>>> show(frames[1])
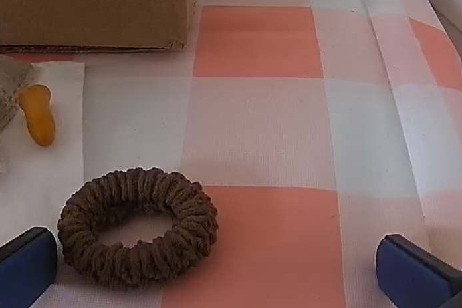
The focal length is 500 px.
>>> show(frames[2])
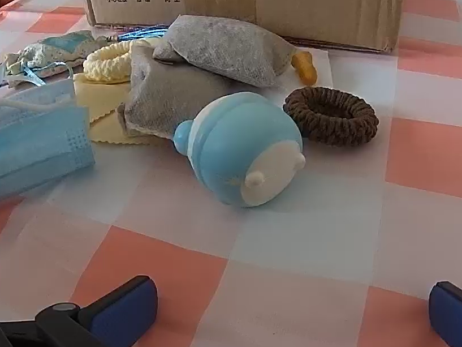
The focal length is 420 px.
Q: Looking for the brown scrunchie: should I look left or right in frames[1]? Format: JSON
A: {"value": "left"}
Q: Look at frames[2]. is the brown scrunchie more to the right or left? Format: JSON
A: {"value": "right"}
